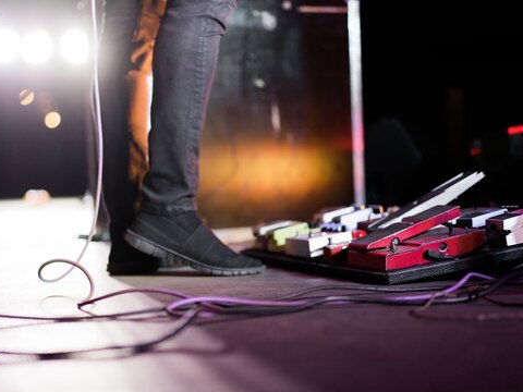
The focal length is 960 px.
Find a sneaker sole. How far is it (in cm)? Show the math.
Pixel: (184, 259)
Opposite edges: (125, 240), (260, 272)
Apparent size = √((260 − 125)² + (272 − 240)²) = 139 px
Actual size ≈ 27.5 cm
Distance = focal length × actual size / apparent size = 960 × 27.5 / 139 = 189.9 cm
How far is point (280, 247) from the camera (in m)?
2.127
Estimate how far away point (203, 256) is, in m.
1.901
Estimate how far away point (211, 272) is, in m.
1.913
